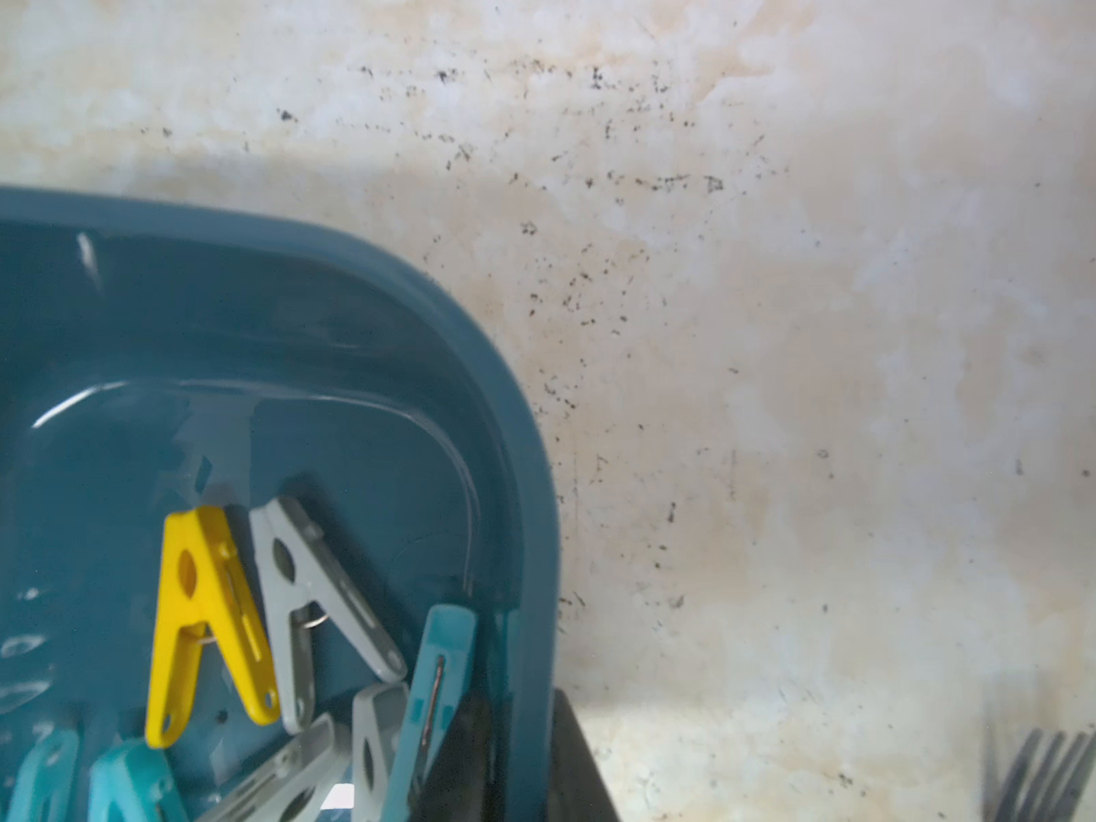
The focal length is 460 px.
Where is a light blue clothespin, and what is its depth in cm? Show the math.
Position in the image: (135, 789)
Edges: (90, 780), (174, 780)
Span in pixels = 174 - 90 = 84 px
Actual span ≈ 2.1 cm
Depth = focal length · actual span / span in pixels = 460 · 2.1 / 84 = 11.5 cm
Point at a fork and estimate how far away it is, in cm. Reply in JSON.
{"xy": [1053, 792], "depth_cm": 13.0}
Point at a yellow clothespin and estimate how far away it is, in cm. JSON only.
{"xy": [203, 580], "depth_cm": 11.5}
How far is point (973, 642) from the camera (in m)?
0.134
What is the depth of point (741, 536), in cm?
13.4
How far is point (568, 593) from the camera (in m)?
0.130
